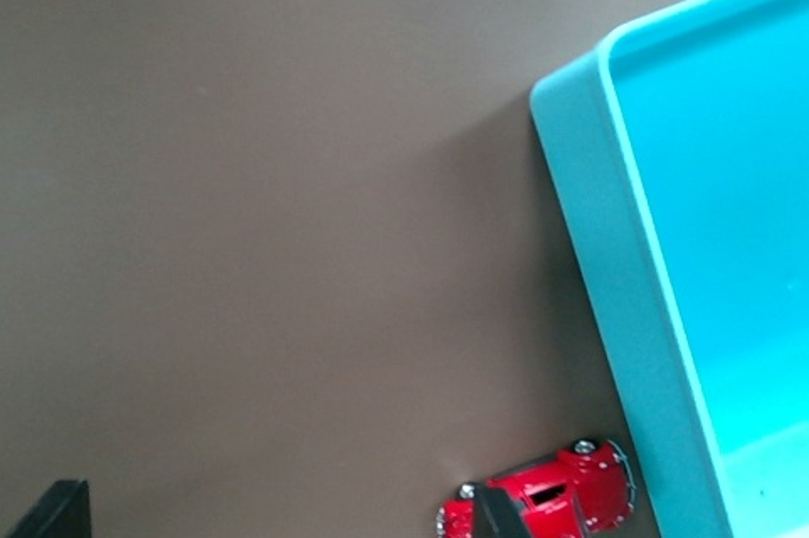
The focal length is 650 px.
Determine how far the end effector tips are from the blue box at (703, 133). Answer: Close to 9.1in.
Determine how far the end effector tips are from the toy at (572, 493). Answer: Close to 6.3in.
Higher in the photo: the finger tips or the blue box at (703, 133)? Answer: The blue box at (703, 133) is higher in the photo.
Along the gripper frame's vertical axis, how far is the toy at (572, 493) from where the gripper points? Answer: It's 1.9in down.
